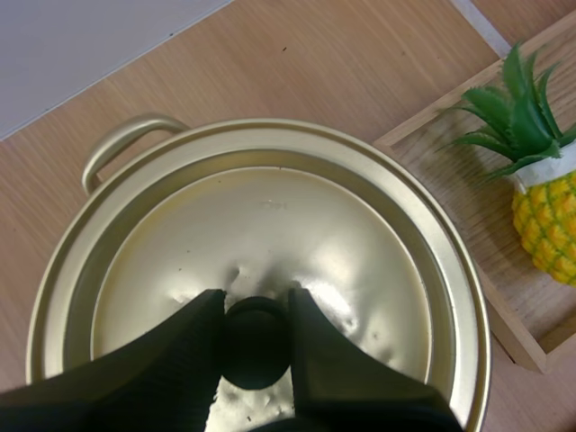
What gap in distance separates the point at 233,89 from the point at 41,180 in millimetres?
144

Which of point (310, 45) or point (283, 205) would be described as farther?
point (310, 45)

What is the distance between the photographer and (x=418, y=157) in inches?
8.95

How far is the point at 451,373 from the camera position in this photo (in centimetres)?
14.3

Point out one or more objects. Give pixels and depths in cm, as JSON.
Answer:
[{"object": "small round black knob", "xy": [254, 346], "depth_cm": 11.3}, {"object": "shallow brass-coloured metal lid", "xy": [271, 217], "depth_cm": 14.9}]

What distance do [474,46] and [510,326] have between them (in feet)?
0.633

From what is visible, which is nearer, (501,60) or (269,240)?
(269,240)

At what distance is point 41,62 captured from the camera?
0.247 metres

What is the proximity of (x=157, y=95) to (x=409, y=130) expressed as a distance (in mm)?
172

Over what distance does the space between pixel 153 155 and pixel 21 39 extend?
20.1cm

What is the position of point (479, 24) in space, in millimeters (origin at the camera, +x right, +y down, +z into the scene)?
(135, -139, 253)

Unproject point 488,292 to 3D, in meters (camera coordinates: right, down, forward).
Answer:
(0.110, 0.044, 0.198)

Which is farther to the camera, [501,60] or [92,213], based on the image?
[501,60]

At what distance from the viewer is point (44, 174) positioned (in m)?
0.234

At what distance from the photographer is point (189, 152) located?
0.147 metres

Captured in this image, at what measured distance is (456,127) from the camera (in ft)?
0.758

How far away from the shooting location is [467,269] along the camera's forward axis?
14.5cm

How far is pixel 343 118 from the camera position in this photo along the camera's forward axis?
9.52 inches
